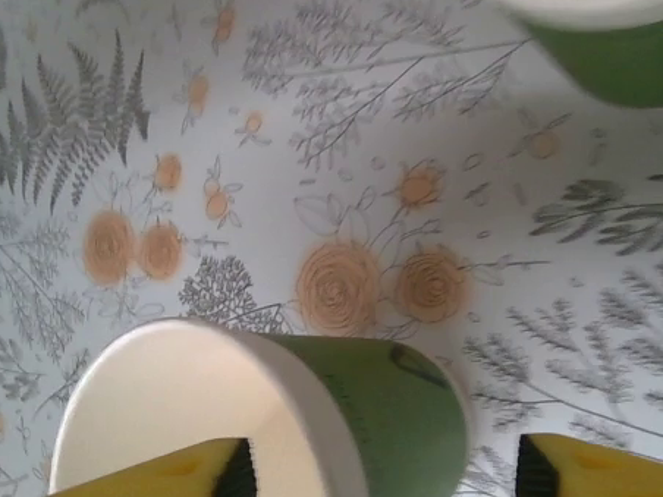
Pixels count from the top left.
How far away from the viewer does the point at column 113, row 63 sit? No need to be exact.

It's roughly 33 centimetres from the lens.

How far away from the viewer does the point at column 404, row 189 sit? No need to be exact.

It's roughly 22 centimetres from the lens.

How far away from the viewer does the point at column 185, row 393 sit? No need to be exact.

It's roughly 16 centimetres from the lens.

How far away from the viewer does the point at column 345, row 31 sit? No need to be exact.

It's roughly 24 centimetres from the lens.

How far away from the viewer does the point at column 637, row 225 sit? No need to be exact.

It's roughly 18 centimetres from the lens.

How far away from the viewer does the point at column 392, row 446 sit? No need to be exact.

It's roughly 13 centimetres from the lens.

